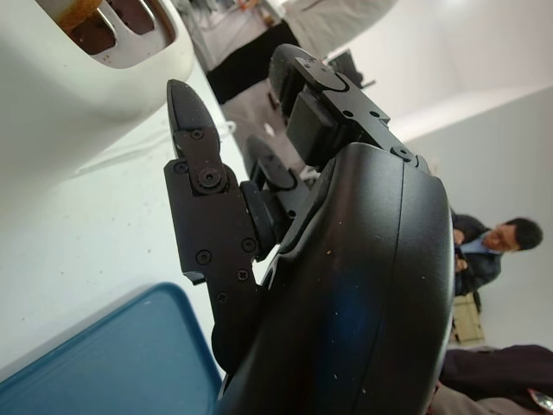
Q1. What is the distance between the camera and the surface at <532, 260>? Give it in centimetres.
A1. Around 249.6cm

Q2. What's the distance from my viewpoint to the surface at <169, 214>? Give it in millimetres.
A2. Around 318mm

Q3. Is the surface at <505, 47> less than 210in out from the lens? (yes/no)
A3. Yes

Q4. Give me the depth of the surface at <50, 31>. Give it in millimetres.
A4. Around 77mm

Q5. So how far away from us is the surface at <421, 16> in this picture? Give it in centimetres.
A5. Around 300.6cm

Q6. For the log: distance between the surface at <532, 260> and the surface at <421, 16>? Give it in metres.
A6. Around 2.922m

